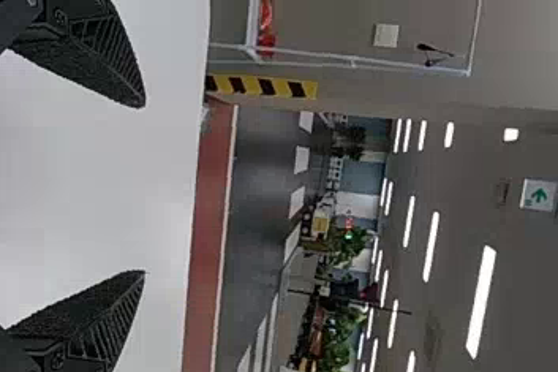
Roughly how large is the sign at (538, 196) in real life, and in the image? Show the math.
Actual span ≈ 22.2 cm
Edge pixels: (537, 209), (541, 181)
Apparent span = sqrt((541 - 537)^2 + (209 - 181)^2) = 28 px
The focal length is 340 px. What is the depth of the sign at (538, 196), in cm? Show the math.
Distance = focal length * actual span / apparent span = 340 * 22.2 / 28 = 269.6 cm
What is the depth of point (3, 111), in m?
0.257
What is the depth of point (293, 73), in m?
2.069
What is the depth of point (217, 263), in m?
3.180
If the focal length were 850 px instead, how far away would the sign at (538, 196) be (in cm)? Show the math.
Distance = focal length * actual span / apparent span = 850 * 22.2 / 28 = 673.9 cm
